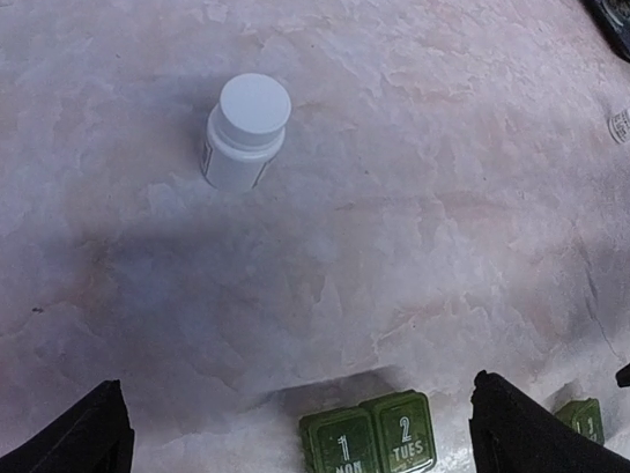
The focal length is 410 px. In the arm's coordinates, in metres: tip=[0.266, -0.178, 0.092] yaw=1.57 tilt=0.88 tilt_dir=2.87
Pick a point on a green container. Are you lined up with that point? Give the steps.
Green container: pixel (402, 421)
Going straight down, the gripper lands at: (242, 385)
Offset right in the image: about 0.067 m
Offset up in the image: about -0.020 m
Image right, in the arm's axes = (cos(yaw), sin(yaw)) = (cos(1.57), sin(1.57)) = (0.001, 1.000)
Image up, in the arm's axes = (-sin(yaw), cos(yaw)) = (-1.000, 0.001)
Move = offset right * image right + offset up * image up = 0.067 * (0.001, 1.000) + (-0.020) * (-1.000, 0.001) = (0.020, 0.067) m
Target = tip + move = (0.266, -0.178) + (0.020, 0.067) = (0.286, -0.111) m
Distance to move = sqrt(0.020^2 + 0.067^2) = 0.070 m
Lined up (within 0.02 m)? 0.070 >= 0.02, so no
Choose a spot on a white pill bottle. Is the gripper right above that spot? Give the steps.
White pill bottle: pixel (245, 126)
Going straight down, the gripper lands at: (242, 385)
Offset right in the image: about -0.010 m
Offset up in the image: about 0.094 m
Image right, in the arm's axes = (cos(yaw), sin(yaw)) = (cos(1.57), sin(1.57)) = (0.001, 1.000)
Image up, in the arm's axes = (-sin(yaw), cos(yaw)) = (-1.000, 0.001)
Move = offset right * image right + offset up * image up = -0.010 * (0.001, 1.000) + 0.094 * (-1.000, 0.001) = (-0.094, -0.010) m
Target = tip + move = (0.266, -0.178) + (-0.094, -0.010) = (0.172, -0.188) m
Distance to move = sqrt((-0.094)^2 + (-0.010)^2) = 0.095 m
Lined up (within 0.02 m)? 0.095 >= 0.02, so no
